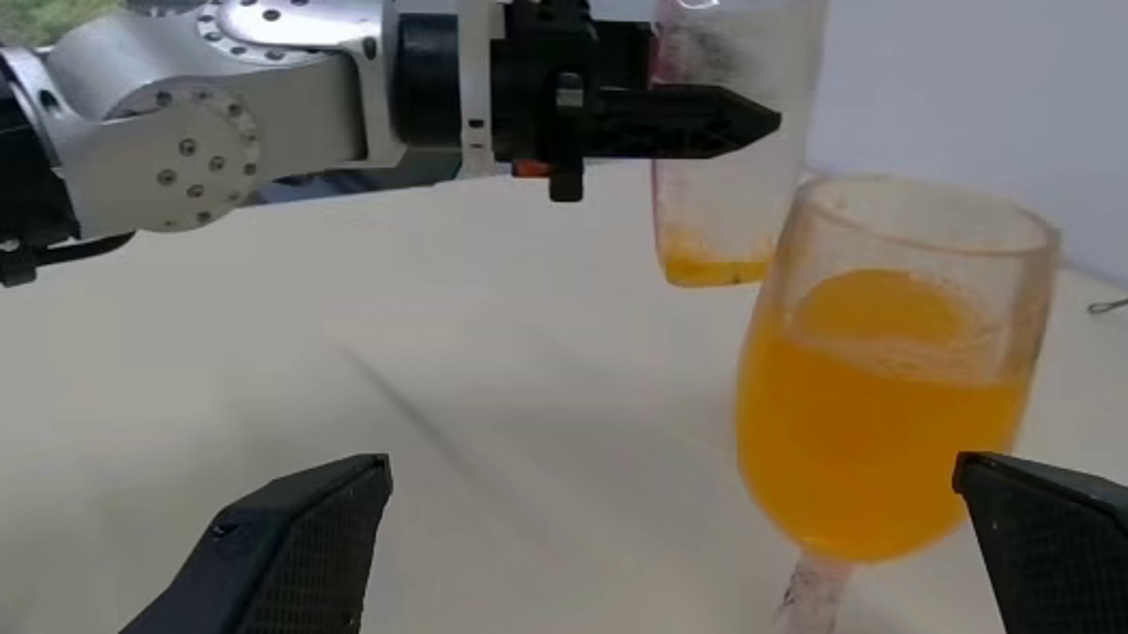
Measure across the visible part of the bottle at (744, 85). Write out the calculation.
Real span: about 6.1 cm
Opposite edges: (653, 81), (814, 89)
Apparent span = sqrt((814 - 653)^2 + (89 - 81)^2) = 161 px
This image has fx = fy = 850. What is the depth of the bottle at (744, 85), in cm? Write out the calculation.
Distance = focal length * real span / apparent span = 850 * 6.1 / 161 = 32.2 cm
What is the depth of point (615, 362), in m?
0.49
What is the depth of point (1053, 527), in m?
0.08
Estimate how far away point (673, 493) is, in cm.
38.5
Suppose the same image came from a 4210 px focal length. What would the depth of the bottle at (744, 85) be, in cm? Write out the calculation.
Distance = focal length * real span / apparent span = 4210 * 6.1 / 161 = 159.5 cm
